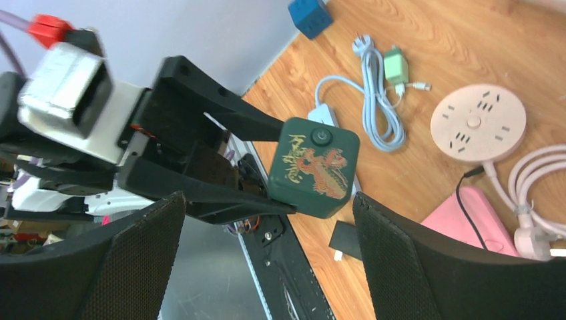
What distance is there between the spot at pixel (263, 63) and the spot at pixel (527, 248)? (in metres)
approx 0.628 metres
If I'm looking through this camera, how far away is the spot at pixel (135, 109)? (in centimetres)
That's 20.0 centimetres.
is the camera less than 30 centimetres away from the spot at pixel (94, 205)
No.
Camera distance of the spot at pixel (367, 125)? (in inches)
17.4 inches.
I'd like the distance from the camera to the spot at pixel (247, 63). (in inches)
28.2 inches or so.
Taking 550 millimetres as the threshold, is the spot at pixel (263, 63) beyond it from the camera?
Yes.
